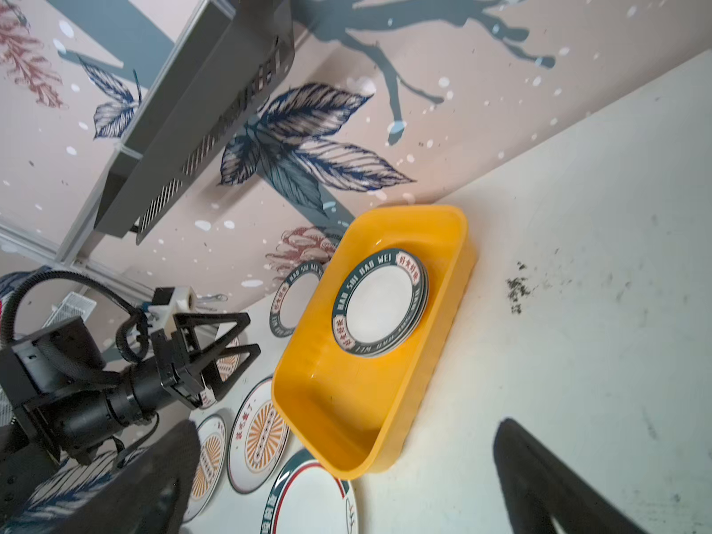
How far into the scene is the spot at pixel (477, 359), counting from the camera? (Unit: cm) 37.1 centimeters.
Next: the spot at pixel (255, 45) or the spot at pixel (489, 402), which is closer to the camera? The spot at pixel (255, 45).
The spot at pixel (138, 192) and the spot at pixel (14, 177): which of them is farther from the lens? The spot at pixel (14, 177).
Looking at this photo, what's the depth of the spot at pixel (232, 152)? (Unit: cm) 53.0 centimeters.
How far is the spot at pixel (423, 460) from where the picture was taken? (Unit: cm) 35.6 centimeters.
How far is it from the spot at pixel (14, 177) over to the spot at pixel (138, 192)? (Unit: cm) 45.0 centimeters.
